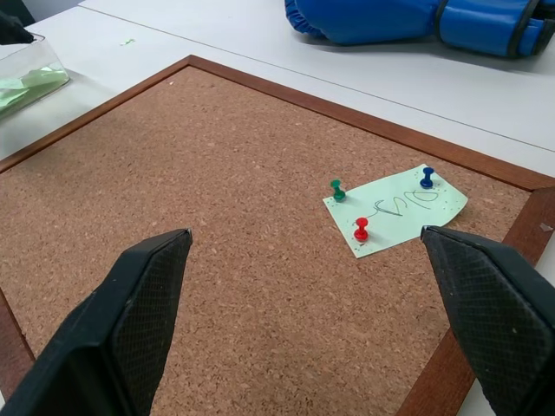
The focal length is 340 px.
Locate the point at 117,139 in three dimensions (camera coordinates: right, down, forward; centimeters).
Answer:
(-14.1, -6.1, 31.0)

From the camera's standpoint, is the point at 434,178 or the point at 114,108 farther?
the point at 114,108

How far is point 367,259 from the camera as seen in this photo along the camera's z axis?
190mm

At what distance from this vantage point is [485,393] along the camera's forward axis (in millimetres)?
74

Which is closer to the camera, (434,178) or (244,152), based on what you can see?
(434,178)

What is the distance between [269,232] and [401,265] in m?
0.079

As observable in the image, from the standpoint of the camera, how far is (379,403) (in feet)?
0.472

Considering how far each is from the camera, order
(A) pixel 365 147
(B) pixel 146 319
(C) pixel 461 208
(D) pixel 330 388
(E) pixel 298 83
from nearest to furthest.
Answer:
(B) pixel 146 319
(D) pixel 330 388
(C) pixel 461 208
(A) pixel 365 147
(E) pixel 298 83

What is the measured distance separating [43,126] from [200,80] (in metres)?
0.189

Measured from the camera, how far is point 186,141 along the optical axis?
0.952 ft

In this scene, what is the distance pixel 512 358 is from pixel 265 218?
16.5 centimetres

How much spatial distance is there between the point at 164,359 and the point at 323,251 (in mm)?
131

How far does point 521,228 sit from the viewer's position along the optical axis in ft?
0.616

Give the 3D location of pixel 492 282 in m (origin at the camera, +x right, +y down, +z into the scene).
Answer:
(0.047, 0.016, 0.071)

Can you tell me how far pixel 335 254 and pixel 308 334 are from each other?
49 millimetres

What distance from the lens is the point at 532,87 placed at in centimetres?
28.8

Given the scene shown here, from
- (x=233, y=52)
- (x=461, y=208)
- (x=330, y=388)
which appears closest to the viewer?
(x=330, y=388)

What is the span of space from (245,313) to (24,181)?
0.242m

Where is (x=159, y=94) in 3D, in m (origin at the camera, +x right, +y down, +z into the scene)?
(-0.117, -0.116, 0.354)

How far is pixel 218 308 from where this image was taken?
0.601ft

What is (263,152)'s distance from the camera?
0.869 ft

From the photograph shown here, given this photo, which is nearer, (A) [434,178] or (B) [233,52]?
(A) [434,178]

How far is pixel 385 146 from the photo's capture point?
0.822 ft
